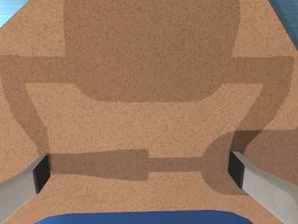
- What's the depth to the box at pixel (141, 99)? Answer in a sentence.
- The depth is 12.8 cm.
- Answer this for the image: the spot at (95, 222) closer to the camera than the spot at (265, 154)?
- Yes
- Along the viewing direction, how far away is the spot at (119, 172)? Tell me briefly.
- Maybe 14.0 cm.
- Between the spot at (135, 25) and the spot at (147, 56), what's the distance? Tell me briefly.
- 1.7 cm
- The spot at (119, 172) from the box at pixel (141, 99), distance? Tell me briefly.
- Looks like 4.8 cm.
- Distance of the spot at (287, 28) from the lens? Answer in a sentence.
- It's 14.5 cm away.
- Less than 20 cm from the camera: is that where the spot at (147, 56) is?
- Yes
